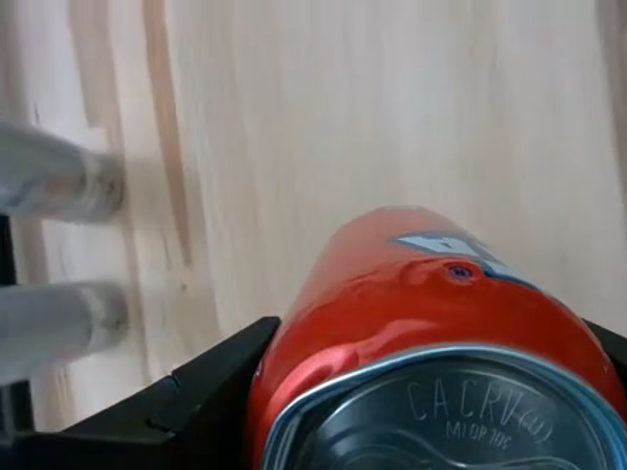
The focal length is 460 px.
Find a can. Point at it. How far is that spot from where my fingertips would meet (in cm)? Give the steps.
Where the fingertips would meet: pixel (420, 340), depth ≈ 11.0 cm
Can: pixel (3, 169), depth ≈ 24.3 cm
Ahead = object depth - fingertip depth = 24.3 - 11.0 = 13.3 cm
Right of the fingertips ≈ -21.0 cm
Down from the fingertips ≈ -6.7 cm
Distance = √(ahead² + right² + down²) = √(13.3² + (-21.0)² + (-6.7)²) = 25.7 cm
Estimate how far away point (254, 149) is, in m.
0.22
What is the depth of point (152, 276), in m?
0.36
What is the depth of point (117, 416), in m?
0.06
